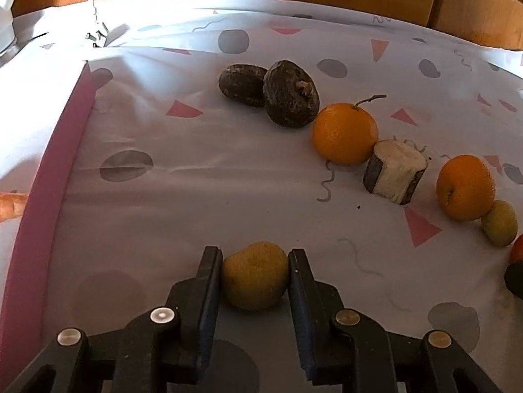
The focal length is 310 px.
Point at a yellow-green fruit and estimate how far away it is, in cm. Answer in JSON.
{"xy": [253, 273], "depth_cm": 10.5}
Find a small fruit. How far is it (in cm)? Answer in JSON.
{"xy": [465, 185], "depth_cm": 14.1}
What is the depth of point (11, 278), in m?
0.074
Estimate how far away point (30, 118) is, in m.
0.187
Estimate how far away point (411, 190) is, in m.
0.157
